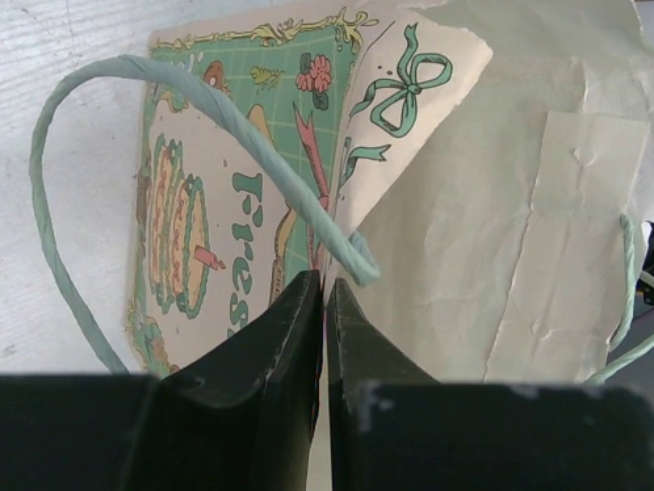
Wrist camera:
- remaining gripper advance to the twisted green handle at (42,189): 14.0 cm.
- sideways alignment to the twisted green handle at (42,189): 18.6 cm to the left.
